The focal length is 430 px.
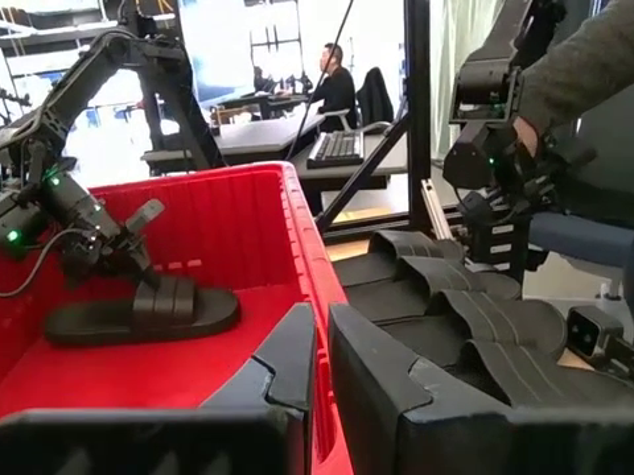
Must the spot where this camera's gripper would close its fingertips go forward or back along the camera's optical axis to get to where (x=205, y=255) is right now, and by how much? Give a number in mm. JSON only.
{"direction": "forward", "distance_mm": 490}

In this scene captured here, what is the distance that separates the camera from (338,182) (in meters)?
1.125

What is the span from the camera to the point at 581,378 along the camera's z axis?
39.6 cm

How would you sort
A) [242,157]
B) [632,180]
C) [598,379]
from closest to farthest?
1. [598,379]
2. [242,157]
3. [632,180]

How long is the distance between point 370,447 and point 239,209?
1.746 feet

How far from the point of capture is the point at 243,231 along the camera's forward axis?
0.595m

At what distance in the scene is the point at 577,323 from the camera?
0.485m

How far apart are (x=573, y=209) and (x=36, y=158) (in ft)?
5.658

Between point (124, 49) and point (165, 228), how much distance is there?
9.98 inches

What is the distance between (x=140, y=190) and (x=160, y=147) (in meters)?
0.761

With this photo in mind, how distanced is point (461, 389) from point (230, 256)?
56.0 centimetres

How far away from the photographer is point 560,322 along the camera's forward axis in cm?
48.8

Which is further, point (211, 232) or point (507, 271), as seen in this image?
point (507, 271)

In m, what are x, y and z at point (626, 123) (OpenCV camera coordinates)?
(1.120, -0.415, 1.653)

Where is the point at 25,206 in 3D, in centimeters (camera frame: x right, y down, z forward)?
(-35.7, -3.8, 49.1)

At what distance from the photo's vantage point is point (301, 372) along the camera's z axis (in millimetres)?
68

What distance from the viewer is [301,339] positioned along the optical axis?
0.268 ft

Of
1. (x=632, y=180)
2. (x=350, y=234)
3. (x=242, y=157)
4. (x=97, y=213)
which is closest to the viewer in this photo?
(x=97, y=213)

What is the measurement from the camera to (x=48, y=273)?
0.602m

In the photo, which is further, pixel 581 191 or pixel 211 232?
pixel 581 191

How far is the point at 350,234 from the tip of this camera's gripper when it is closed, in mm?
750

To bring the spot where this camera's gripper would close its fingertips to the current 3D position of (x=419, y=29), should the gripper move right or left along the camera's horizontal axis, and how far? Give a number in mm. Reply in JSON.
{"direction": "right", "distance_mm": 176}

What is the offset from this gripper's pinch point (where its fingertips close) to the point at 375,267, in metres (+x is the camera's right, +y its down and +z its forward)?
(0.090, 0.026, 0.567)

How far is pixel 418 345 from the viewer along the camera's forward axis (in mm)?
486

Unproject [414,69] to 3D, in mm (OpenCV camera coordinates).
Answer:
(171, -301, 783)

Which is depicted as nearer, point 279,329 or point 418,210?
point 279,329

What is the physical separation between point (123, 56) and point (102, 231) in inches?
9.68
